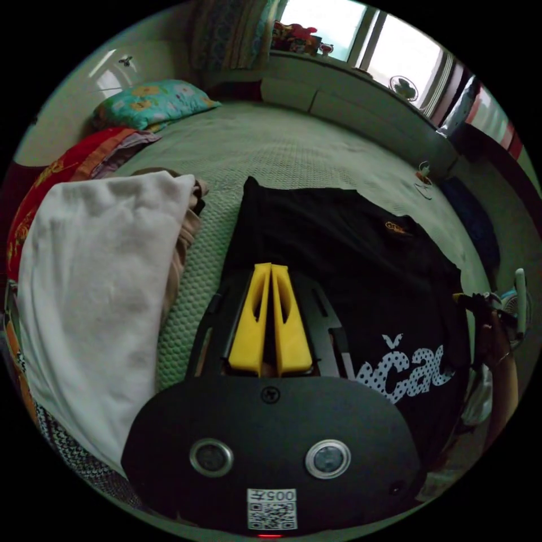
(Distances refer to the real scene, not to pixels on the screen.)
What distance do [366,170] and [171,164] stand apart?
26.17 inches

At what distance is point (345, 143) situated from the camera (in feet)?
2.03

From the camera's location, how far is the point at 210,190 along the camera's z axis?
0.26 meters

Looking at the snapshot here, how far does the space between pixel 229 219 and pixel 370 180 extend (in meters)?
0.51

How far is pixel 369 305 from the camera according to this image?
0.22 metres

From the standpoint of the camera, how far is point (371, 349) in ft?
0.64

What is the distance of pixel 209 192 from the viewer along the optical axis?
0.847 ft

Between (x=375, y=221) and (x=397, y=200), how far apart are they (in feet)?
0.97

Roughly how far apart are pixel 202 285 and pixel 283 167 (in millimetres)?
330

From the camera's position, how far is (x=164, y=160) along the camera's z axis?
0.32 m

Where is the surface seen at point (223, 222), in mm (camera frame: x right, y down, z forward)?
(-79, -83, 235)

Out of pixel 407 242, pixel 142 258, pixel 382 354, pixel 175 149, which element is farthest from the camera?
pixel 175 149

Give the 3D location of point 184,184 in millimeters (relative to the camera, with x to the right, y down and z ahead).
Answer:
(-103, -105, 148)

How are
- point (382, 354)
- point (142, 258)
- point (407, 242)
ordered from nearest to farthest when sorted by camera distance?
1. point (142, 258)
2. point (382, 354)
3. point (407, 242)

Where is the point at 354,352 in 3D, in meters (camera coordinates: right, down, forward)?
(0.113, 0.107, 0.187)

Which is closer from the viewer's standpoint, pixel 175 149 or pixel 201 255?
pixel 201 255

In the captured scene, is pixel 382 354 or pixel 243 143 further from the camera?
pixel 243 143

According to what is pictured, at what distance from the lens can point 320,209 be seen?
10.43 inches

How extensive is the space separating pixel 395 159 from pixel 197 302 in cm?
153.9

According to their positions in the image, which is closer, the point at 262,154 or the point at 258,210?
the point at 258,210

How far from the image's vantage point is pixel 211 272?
20.0 centimetres

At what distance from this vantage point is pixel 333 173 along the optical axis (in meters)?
0.38

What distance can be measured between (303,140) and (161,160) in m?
0.51
